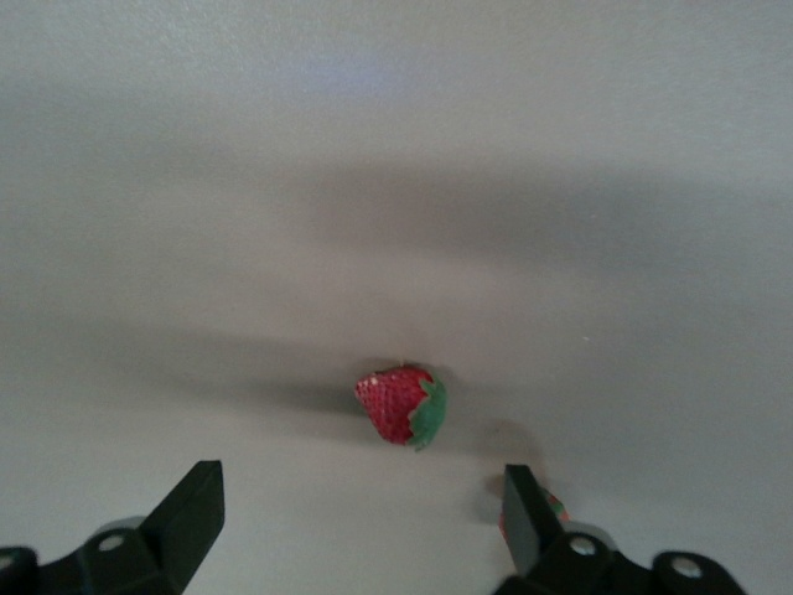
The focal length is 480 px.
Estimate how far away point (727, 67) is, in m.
0.16
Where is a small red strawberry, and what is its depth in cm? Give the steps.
Pixel: (403, 399)
Edge pixels: (386, 370), (430, 440)
Apparent span = sqrt((430 - 386)^2 + (440 - 370)^2) = 83 px
Physical span ≈ 3.4 cm
Distance from the camera = focal length * physical span / apparent span = 480 * 3.4 / 83 = 19.7 cm
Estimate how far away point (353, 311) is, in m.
0.19
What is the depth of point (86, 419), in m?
0.21
